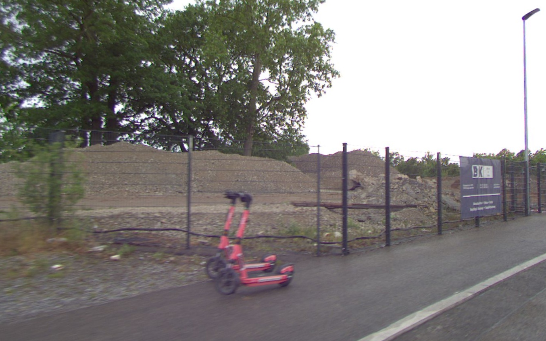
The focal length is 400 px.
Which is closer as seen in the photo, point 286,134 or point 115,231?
point 115,231

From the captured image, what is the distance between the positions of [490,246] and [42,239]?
868cm

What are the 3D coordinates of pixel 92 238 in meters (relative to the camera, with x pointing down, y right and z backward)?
(1.16, -3.16, -7.17)

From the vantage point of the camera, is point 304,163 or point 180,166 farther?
point 304,163

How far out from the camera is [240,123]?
4053 centimetres

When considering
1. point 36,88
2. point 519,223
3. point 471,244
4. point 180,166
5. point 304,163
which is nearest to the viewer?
point 471,244

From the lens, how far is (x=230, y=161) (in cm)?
2709

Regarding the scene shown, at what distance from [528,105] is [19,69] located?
3582 centimetres

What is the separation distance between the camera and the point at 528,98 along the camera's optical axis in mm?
16194

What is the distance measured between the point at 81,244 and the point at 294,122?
3379 cm

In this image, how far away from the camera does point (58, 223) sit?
738cm

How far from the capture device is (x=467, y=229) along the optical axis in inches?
430

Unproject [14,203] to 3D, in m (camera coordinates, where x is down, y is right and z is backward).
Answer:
(0.59, -4.85, -7.70)

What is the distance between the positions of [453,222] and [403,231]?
329 centimetres

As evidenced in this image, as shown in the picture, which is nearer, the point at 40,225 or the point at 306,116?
the point at 40,225

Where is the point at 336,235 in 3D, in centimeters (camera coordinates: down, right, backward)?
(141, 143, -891)

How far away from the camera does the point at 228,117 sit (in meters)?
38.9

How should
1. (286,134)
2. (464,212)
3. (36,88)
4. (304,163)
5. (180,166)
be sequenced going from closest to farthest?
(464,212) < (180,166) < (36,88) < (286,134) < (304,163)

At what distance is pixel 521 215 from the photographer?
14622mm

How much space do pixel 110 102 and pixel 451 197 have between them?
27018mm

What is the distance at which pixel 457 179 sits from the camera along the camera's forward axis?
35.8ft

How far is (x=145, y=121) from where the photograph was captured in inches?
1493

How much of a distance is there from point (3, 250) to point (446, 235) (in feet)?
29.9
